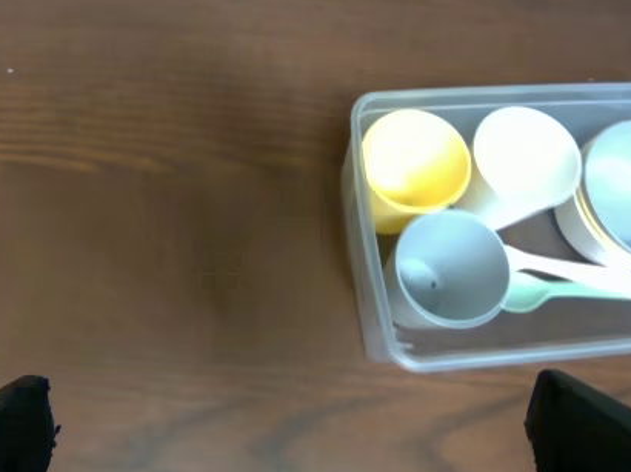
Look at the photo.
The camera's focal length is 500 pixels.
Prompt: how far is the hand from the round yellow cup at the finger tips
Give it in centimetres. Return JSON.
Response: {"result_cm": 30.9}

